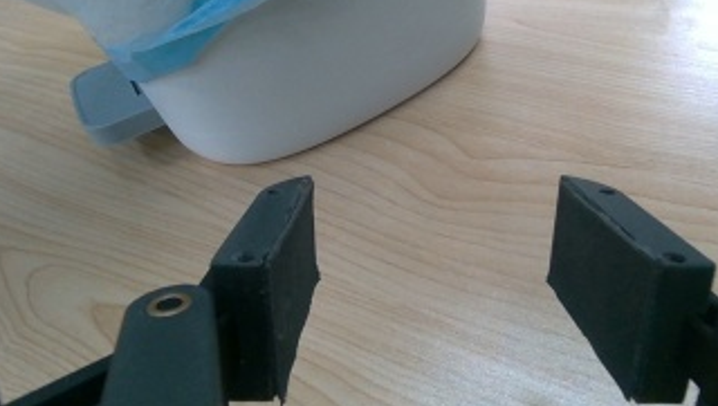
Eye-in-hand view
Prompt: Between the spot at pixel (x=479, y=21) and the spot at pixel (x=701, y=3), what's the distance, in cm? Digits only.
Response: 11.8

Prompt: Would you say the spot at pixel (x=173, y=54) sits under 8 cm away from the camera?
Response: No

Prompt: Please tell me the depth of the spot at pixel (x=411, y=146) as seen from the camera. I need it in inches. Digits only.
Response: 8.3

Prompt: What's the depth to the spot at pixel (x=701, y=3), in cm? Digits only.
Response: 23.8

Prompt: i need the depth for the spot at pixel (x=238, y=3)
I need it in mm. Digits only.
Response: 155

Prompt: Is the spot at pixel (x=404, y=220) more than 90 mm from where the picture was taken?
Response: Yes

